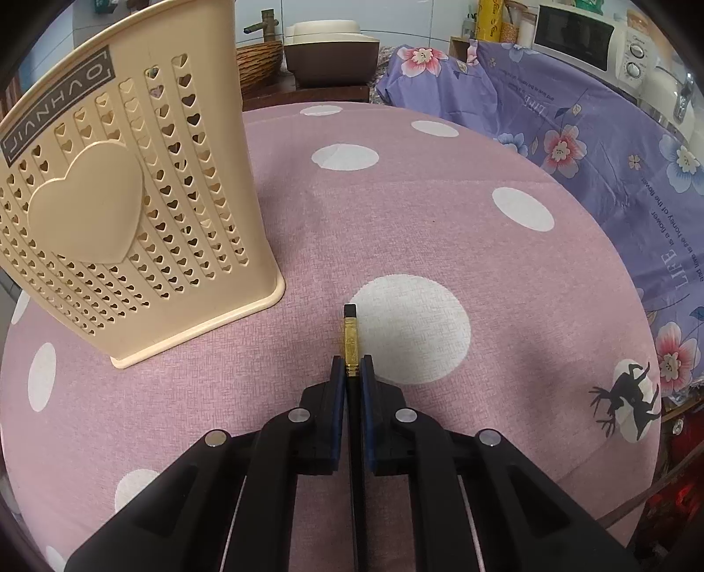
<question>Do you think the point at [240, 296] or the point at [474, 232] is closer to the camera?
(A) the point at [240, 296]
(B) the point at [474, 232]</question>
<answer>(A)</answer>
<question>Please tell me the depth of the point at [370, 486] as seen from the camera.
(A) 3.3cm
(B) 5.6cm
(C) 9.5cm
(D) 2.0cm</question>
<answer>(C)</answer>
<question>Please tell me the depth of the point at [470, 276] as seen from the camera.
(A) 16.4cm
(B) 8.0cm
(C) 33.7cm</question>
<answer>(A)</answer>
